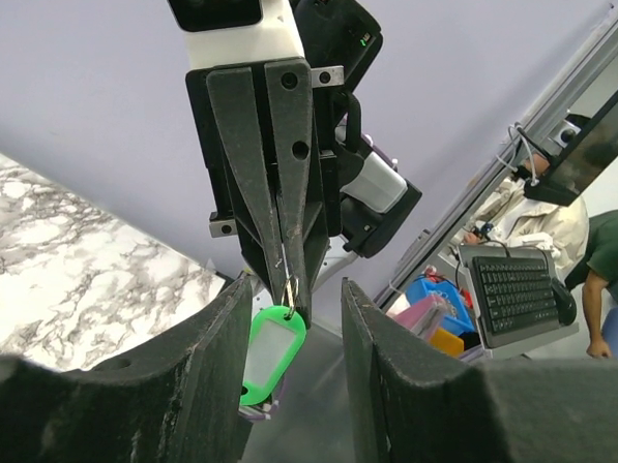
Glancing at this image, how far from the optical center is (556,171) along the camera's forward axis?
1.846 ft

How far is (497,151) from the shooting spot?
2.365ft

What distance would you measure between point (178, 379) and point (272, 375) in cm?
9.2

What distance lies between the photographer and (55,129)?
84.3cm

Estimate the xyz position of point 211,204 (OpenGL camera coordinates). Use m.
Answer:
(-0.208, 0.058, -0.871)

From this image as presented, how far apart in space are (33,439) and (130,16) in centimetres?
85.1

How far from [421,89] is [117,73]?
569 mm

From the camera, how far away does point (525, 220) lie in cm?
145.3

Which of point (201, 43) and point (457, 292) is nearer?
point (201, 43)

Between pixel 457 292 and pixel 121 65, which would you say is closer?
pixel 121 65

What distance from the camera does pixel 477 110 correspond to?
0.70 metres

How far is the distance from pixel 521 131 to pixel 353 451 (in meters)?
0.59

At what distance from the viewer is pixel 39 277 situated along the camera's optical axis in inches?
25.85

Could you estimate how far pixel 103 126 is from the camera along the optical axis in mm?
828

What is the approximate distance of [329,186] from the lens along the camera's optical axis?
0.23 metres

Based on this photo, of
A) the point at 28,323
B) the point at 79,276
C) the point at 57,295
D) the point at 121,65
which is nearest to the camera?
the point at 28,323

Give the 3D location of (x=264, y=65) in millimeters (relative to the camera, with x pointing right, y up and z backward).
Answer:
(-21, 78, -191)

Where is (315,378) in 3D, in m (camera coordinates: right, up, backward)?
(0.012, -0.294, -0.801)

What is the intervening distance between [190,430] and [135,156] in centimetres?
86.6

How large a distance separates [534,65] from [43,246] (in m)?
0.89

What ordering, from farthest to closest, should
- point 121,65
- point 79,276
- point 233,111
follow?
1. point 121,65
2. point 79,276
3. point 233,111

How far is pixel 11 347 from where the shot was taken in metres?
0.55
